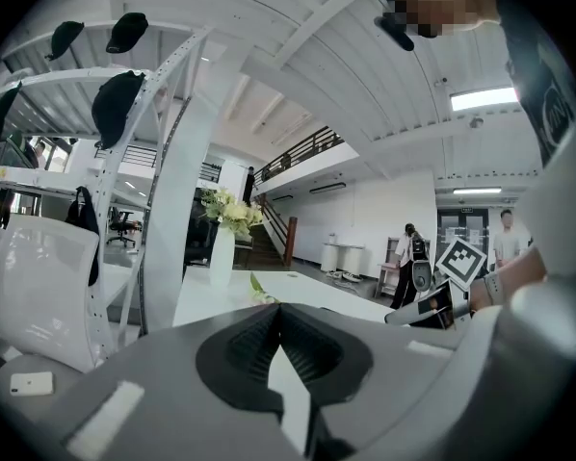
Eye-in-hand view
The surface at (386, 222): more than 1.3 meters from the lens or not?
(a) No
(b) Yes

(b)

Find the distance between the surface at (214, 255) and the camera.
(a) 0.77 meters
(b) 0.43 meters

(b)

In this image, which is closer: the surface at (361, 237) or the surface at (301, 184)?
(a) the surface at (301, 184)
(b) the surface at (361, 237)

(b)

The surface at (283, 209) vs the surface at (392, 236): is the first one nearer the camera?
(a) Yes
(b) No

(b)

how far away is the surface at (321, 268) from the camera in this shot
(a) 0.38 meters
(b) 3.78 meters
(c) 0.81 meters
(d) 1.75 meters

(b)

